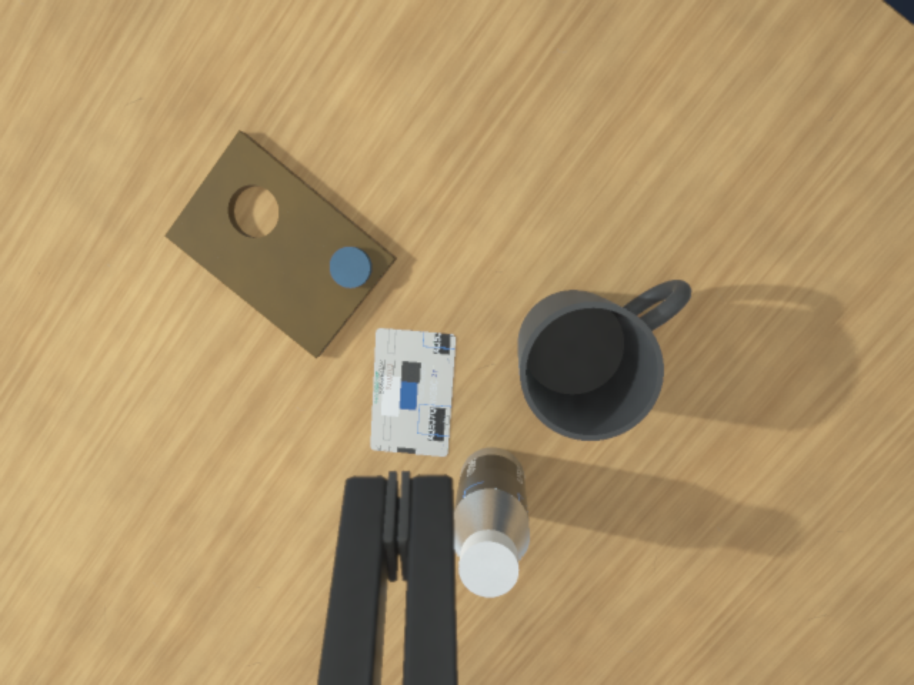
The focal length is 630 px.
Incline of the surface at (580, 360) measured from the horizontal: 0 degrees
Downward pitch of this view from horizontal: 80 degrees
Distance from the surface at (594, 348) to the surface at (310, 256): 19.5 cm
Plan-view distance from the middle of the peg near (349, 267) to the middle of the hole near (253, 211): 7.3 cm
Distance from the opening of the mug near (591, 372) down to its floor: 8.6 cm
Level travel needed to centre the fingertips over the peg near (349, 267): 8.4 cm
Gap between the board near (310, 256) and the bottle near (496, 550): 12.3 cm
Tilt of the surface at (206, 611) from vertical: 90 degrees
